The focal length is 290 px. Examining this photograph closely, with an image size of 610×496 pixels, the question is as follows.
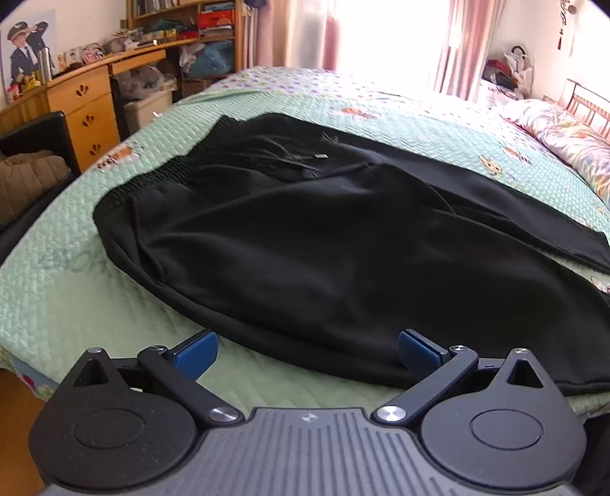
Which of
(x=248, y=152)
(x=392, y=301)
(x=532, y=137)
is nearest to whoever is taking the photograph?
(x=392, y=301)

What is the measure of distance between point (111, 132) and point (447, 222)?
150.2 cm

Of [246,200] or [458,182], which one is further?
[458,182]

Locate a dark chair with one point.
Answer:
(44, 135)

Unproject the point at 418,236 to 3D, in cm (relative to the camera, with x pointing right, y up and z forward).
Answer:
(12.2, 3.2, 30.1)

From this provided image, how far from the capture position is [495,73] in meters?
1.57

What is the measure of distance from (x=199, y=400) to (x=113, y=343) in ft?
0.68

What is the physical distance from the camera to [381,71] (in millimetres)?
1945

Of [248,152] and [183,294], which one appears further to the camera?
[248,152]

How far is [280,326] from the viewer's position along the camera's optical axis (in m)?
0.22

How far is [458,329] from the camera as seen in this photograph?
0.24m

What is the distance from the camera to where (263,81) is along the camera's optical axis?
40.13 inches

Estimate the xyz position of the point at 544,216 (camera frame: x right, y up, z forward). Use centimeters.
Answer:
(49.1, 10.1, 43.8)

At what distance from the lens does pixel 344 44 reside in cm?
178.9

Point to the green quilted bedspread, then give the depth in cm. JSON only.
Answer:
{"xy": [68, 297], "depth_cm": 22.9}

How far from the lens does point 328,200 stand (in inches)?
12.67

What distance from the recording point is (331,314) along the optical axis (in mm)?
234

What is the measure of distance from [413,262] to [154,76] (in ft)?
7.17

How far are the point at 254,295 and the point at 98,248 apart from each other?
0.737 ft
